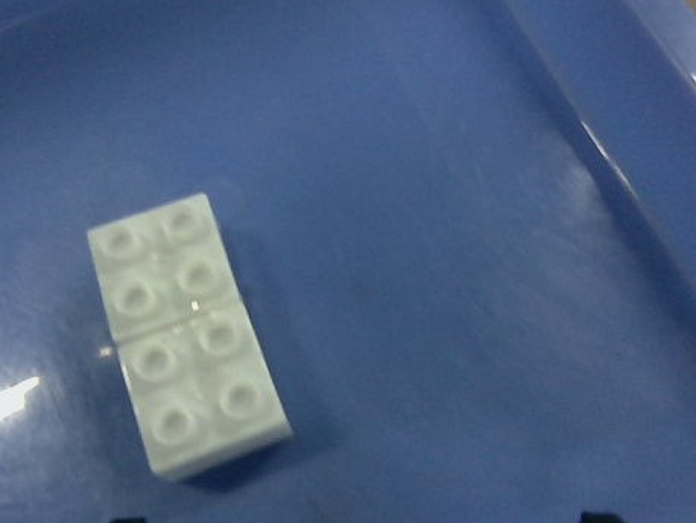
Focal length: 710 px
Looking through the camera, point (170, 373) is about 6.8 in away.
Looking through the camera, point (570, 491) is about 7.2 in away.
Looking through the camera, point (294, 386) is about 7.5 in away.
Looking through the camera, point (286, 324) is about 7.7 in away.
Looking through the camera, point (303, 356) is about 7.6 in away.
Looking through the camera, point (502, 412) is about 7.4 in away.
